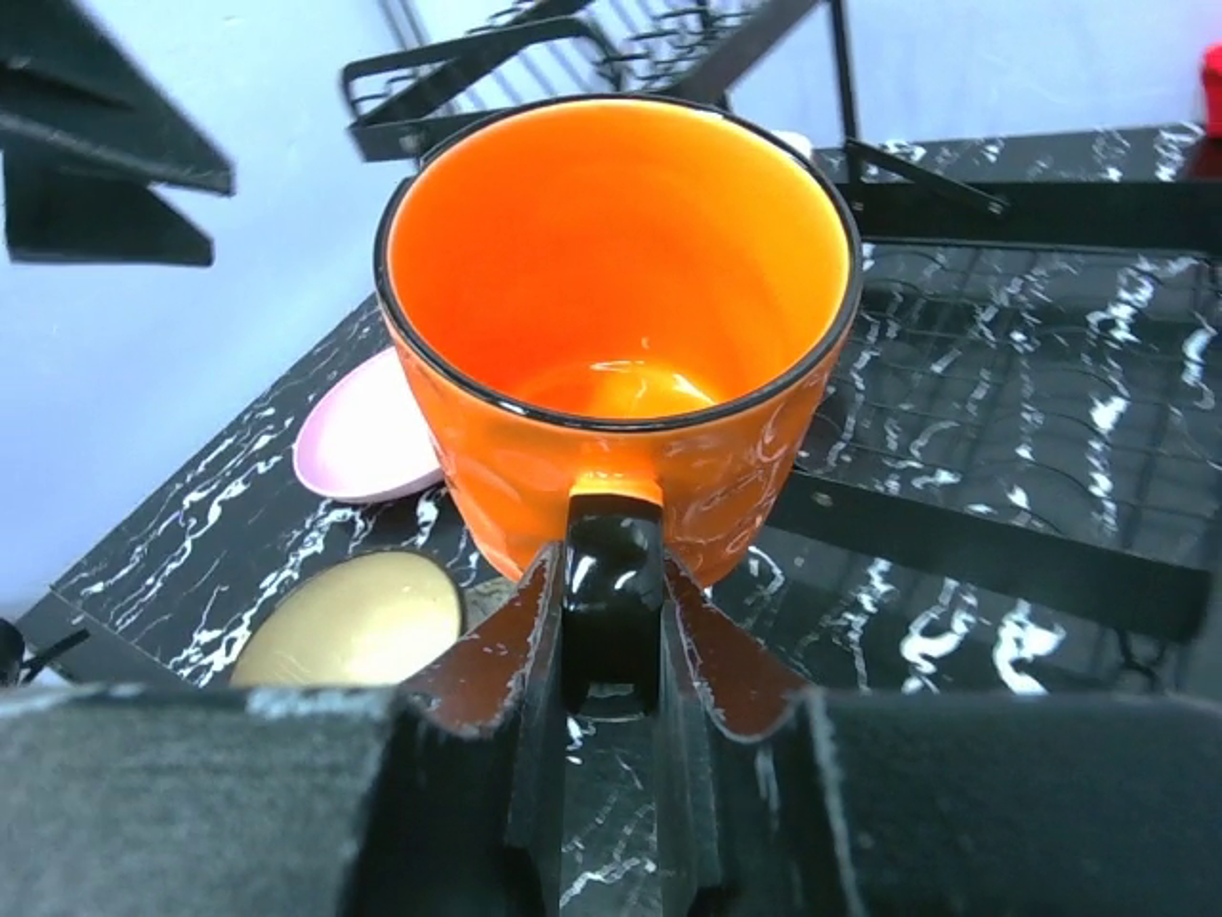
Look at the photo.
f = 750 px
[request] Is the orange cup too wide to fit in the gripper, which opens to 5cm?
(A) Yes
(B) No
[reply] (A) Yes
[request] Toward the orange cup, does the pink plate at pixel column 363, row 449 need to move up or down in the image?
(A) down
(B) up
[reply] (B) up
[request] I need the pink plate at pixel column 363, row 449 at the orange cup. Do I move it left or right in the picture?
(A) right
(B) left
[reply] (A) right
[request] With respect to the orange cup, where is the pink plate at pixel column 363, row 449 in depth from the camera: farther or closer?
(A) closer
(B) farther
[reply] (B) farther
